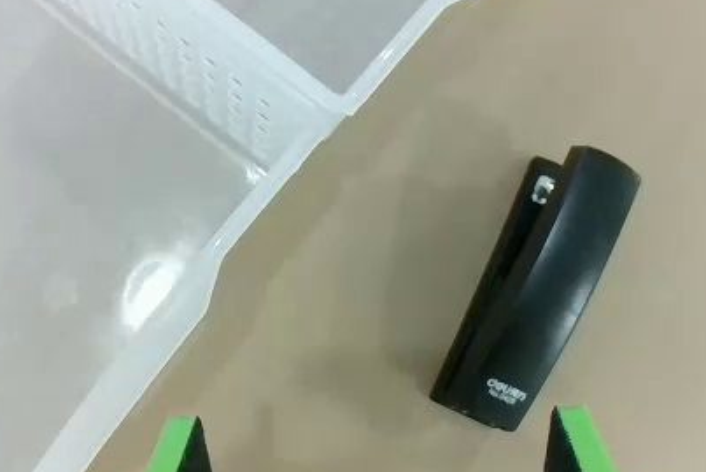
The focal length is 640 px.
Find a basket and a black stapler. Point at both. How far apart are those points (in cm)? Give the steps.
Basket: pixel (247, 207), depth ≈ 19.0 cm
Black stapler: pixel (542, 288), depth ≈ 22.8 cm
Gap across the image ≈ 10.4 cm
Depth gap = 22.8 - 19.0 = 3.8 cm
Total distance = √(gap across the image² + depth gap²) = √(10.4² + 3.8²) = 11.1 cm
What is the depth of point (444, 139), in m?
0.281
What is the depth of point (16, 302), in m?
0.240
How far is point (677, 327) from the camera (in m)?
0.286
